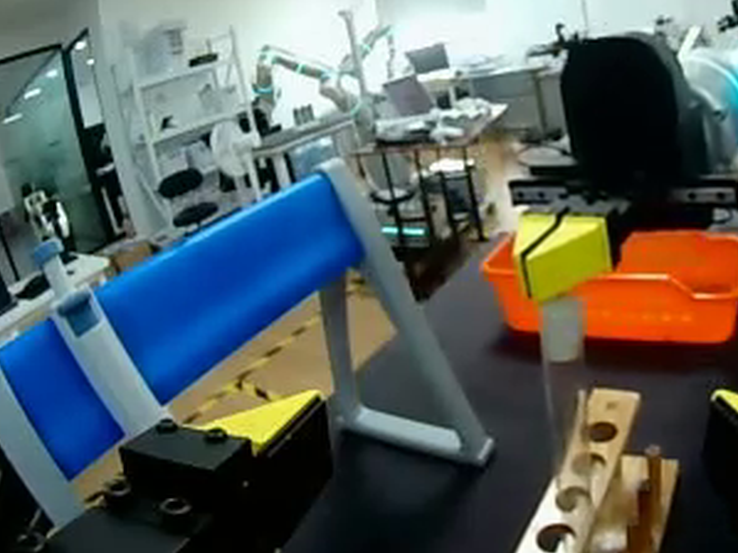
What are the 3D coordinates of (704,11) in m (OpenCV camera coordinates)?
(3.054, -2.500, 3.710)

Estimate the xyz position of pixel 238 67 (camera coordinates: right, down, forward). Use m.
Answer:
(-1.339, -1.901, 4.638)

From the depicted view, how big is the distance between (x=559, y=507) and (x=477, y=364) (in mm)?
298

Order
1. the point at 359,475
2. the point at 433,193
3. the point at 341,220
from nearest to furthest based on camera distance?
the point at 341,220 < the point at 359,475 < the point at 433,193

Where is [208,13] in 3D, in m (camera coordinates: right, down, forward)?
(-1.782, -2.525, 4.688)

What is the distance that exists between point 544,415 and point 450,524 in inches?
5.77

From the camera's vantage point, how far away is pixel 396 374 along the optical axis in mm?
603

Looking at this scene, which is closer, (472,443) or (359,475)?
(472,443)

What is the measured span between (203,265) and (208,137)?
484.6 centimetres

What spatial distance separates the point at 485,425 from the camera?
47.9 centimetres

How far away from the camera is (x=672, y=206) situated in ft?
0.741

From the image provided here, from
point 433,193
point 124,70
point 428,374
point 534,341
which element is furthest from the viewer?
point 124,70

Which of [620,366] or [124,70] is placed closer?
[620,366]

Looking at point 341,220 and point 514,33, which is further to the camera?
point 514,33

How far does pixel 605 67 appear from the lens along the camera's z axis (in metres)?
0.239

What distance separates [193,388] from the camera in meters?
2.239

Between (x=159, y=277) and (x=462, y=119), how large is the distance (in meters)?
1.979

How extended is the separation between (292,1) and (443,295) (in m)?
5.735

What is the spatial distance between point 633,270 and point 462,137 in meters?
1.460

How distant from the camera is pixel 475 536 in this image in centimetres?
36.7

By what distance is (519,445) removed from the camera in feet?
1.451

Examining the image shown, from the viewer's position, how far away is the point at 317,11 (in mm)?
5722

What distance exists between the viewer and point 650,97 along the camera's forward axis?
22.9cm
